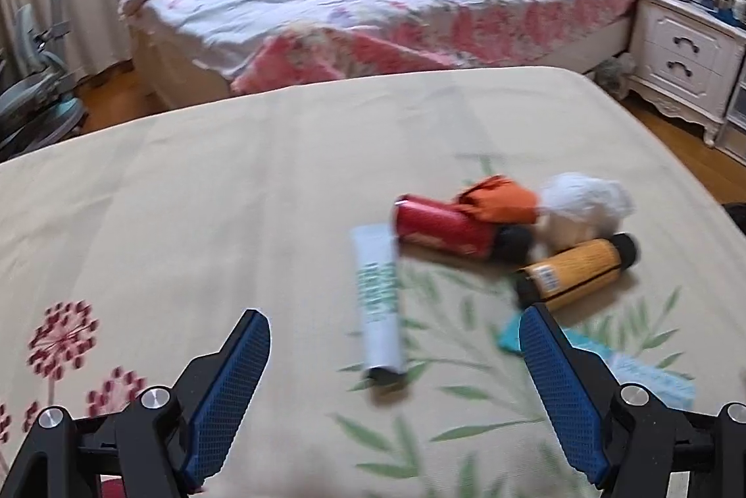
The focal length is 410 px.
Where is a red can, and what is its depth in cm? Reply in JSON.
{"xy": [426, 222], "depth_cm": 19.9}
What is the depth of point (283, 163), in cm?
27.1
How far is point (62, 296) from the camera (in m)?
0.18
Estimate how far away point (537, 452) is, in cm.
13.0
